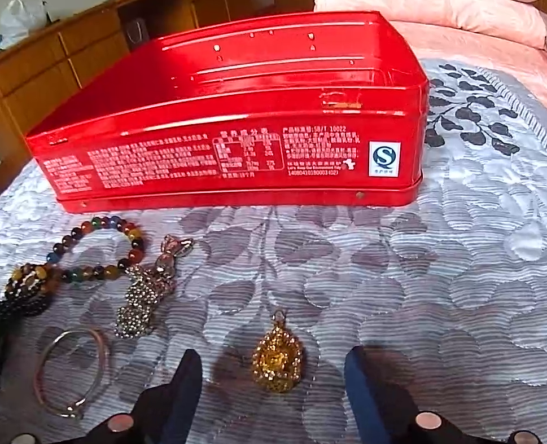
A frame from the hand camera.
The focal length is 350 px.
distant one of the point at [158, 71], the point at [40, 83]: The point at [40, 83].
measured depth of the point at [56, 48]: 124.7 centimetres.
point-to-point distance the point at [40, 83]–the point at [25, 326]: 157.7 centimetres.
Euclidean the point at [158, 71]–the point at [240, 137]: 25.6 centimetres.
est. distance the point at [68, 403] to the point at [56, 48]: 171.9 centimetres.
